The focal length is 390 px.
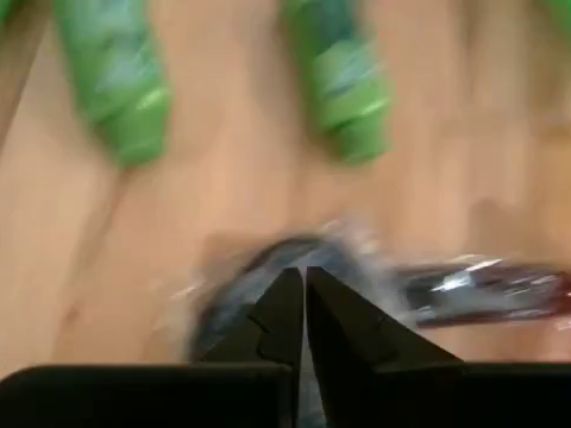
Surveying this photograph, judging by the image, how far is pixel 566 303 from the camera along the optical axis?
21.3cm

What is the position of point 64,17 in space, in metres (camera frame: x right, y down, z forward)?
(-0.087, -0.078, 0.148)

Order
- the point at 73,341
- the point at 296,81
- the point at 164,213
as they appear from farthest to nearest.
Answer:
the point at 296,81 > the point at 164,213 > the point at 73,341

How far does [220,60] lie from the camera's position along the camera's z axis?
7.50 inches

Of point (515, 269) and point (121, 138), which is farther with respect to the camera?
point (515, 269)

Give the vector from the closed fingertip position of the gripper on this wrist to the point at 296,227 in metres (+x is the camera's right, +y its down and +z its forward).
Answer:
(-0.001, -0.012, 0.072)

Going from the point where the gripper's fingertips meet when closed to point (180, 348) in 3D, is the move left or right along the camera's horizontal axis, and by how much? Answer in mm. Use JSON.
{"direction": "left", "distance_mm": 49}

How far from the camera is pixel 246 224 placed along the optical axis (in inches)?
6.89

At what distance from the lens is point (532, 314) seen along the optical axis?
0.673 ft

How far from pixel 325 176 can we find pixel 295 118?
0.033 metres

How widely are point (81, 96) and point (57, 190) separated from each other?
0.130 ft

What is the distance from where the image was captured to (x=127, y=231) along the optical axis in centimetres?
16.0

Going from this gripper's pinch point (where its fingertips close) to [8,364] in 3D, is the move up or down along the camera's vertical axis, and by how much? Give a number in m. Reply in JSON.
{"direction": "down", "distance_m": 0.037}

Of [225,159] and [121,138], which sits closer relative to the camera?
[121,138]

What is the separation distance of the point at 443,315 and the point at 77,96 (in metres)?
0.191

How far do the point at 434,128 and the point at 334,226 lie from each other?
0.280 ft

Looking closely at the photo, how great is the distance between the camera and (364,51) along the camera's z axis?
0.183 metres

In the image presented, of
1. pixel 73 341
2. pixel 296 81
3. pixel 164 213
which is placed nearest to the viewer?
pixel 73 341

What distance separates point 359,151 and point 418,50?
91 mm

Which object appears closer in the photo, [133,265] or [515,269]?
[133,265]

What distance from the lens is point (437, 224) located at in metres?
0.203

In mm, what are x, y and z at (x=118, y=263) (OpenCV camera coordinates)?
(-69, 20, 156)

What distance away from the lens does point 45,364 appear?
0.141m

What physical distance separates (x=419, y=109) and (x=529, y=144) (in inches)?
2.96

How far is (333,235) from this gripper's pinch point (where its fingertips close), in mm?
78

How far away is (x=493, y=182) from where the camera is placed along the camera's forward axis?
0.220 m

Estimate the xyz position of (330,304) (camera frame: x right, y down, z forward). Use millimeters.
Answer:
(9, 19, 80)
